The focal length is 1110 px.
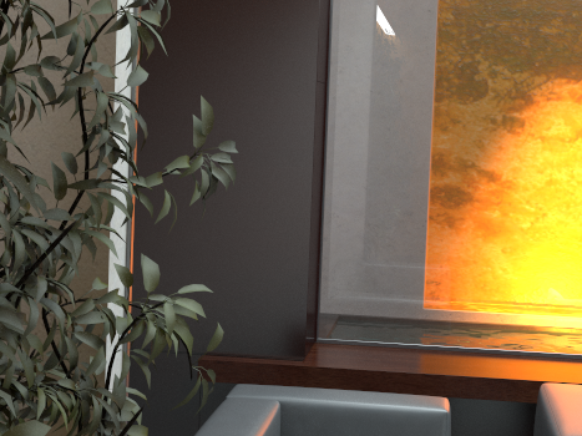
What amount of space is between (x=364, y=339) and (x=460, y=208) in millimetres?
869

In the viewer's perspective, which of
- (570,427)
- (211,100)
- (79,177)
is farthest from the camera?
(211,100)

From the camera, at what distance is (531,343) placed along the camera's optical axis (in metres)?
5.80

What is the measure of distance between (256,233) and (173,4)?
1198 mm

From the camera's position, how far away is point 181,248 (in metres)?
5.53

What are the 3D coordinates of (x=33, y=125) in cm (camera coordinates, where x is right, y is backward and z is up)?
(-52, -227, 19)

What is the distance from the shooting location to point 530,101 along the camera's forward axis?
5.70 m

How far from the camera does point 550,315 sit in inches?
227

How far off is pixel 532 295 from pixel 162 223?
1.96m

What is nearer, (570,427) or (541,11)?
(570,427)

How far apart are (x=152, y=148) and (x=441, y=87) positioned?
5.04 ft

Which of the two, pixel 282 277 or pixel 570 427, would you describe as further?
pixel 282 277

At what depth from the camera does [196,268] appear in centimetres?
553

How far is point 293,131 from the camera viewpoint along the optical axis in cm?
541

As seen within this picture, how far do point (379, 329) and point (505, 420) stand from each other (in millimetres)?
872

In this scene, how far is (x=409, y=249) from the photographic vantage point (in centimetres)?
585

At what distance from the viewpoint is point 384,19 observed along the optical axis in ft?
18.9

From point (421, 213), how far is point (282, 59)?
44.9 inches

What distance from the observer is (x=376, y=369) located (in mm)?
5375

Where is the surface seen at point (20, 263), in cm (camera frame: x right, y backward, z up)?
(-41, -171, -7)

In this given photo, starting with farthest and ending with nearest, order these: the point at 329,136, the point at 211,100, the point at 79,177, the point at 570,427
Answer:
the point at 329,136 → the point at 211,100 → the point at 570,427 → the point at 79,177

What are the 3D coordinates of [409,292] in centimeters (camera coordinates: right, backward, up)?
(63, -587, -39)
